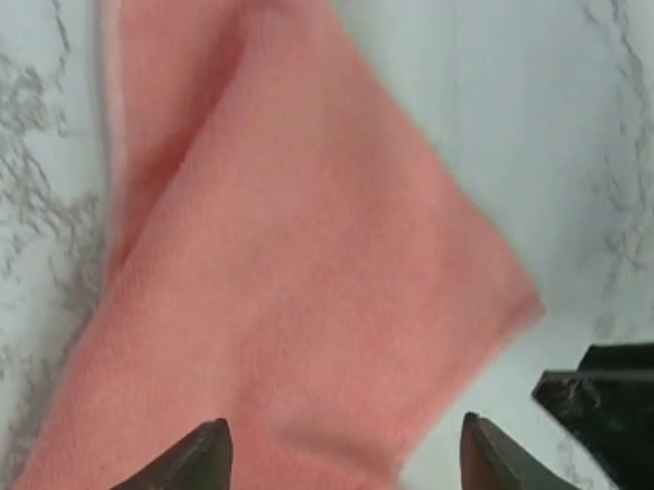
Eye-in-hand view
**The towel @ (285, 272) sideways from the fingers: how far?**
left 2 cm

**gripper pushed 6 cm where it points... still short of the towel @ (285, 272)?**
yes

